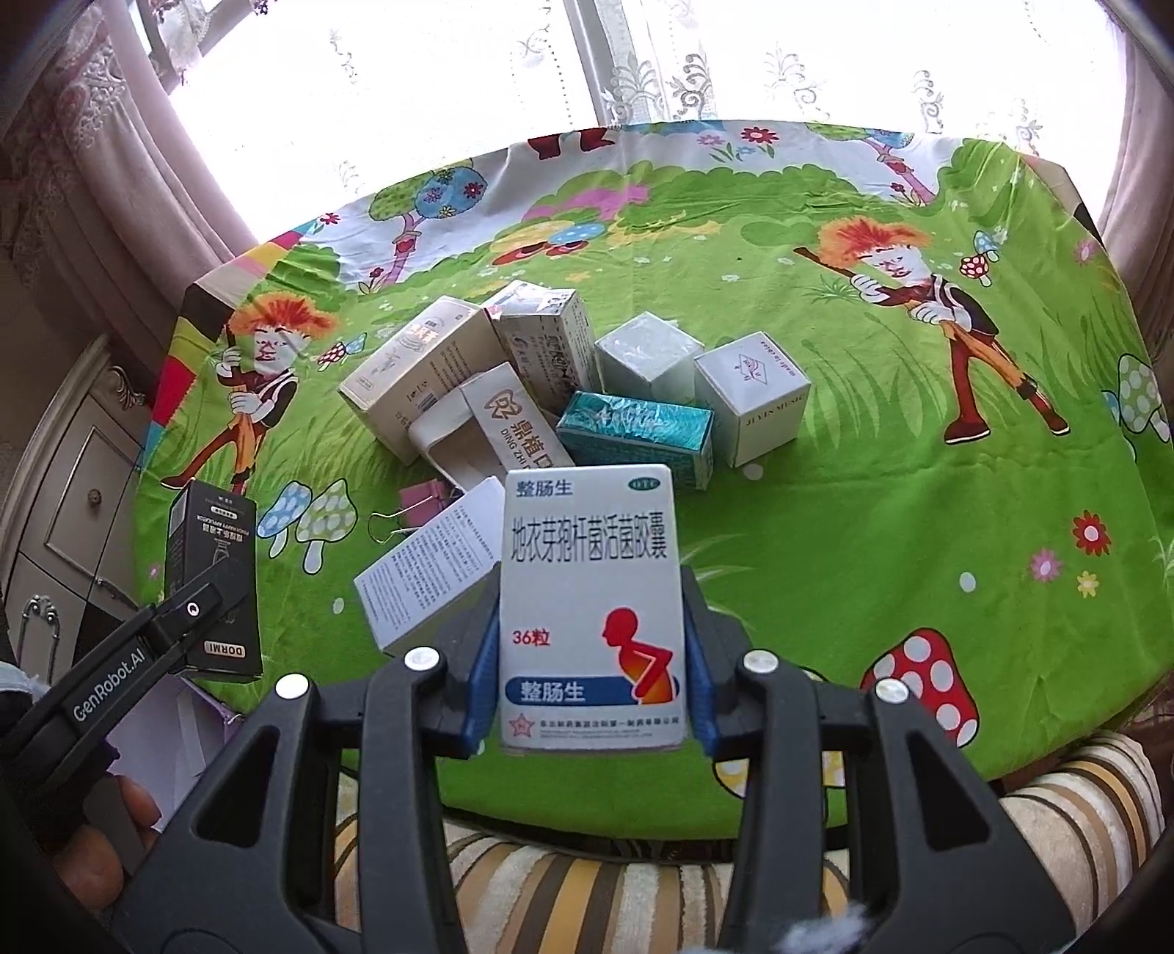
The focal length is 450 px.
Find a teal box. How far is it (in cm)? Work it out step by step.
Location: (601, 428)
Opposite edges: (556, 428), (711, 450)
Apparent span = √((711 - 556)² + (450 - 428)²) = 157 px
Physical span ≈ 7.2 cm
Depth = focal length × physical span / apparent span = 450 × 7.2 / 157 = 20.6 cm
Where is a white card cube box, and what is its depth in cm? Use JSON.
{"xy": [752, 385], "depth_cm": 18.6}
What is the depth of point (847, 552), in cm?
17.3
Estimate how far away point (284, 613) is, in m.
0.21
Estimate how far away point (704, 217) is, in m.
0.37
